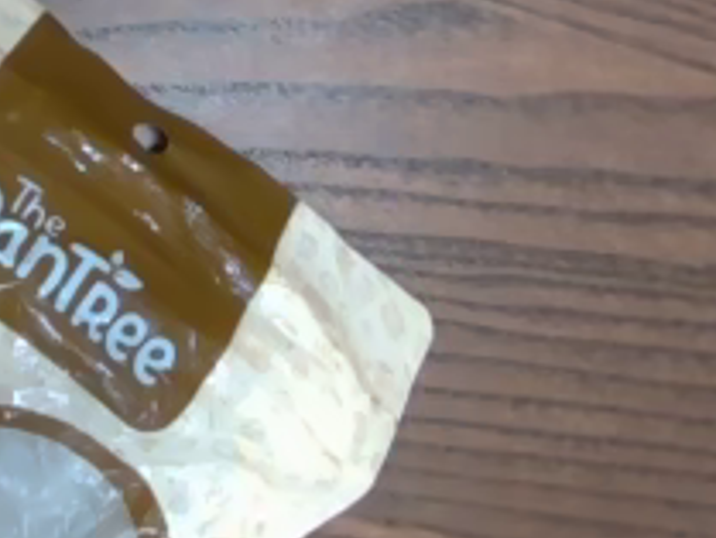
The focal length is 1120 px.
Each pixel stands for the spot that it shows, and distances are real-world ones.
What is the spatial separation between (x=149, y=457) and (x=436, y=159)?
9.6 centimetres

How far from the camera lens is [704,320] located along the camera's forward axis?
0.959ft

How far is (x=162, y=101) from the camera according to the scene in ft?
0.78

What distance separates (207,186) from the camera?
0.23m

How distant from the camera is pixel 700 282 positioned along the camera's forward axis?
0.29 m

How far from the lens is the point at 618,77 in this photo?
0.28m

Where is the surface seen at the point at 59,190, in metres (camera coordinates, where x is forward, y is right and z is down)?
(0.206, -0.056, -0.015)

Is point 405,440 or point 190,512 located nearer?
point 190,512

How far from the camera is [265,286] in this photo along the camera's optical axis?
231 mm

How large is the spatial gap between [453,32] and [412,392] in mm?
82

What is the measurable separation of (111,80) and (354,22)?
5.7 cm

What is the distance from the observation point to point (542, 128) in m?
0.27

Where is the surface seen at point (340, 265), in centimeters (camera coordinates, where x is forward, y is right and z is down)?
(24.9, -0.5, -0.1)

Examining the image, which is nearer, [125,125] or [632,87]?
[125,125]

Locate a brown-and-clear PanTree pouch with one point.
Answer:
[15,344]

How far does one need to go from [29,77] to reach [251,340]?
6.9 centimetres

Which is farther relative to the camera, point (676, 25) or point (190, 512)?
point (676, 25)

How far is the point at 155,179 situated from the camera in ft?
0.72
